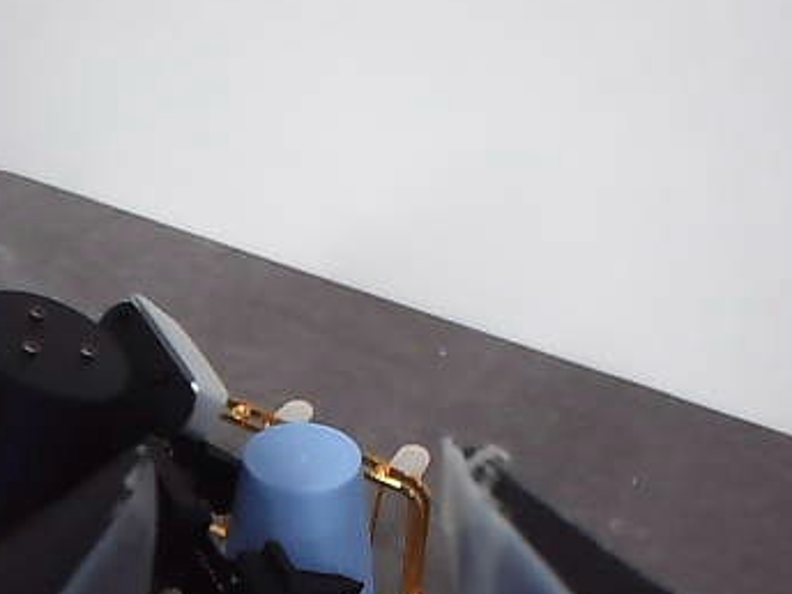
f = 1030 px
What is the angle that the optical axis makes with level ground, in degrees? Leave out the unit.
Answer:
31
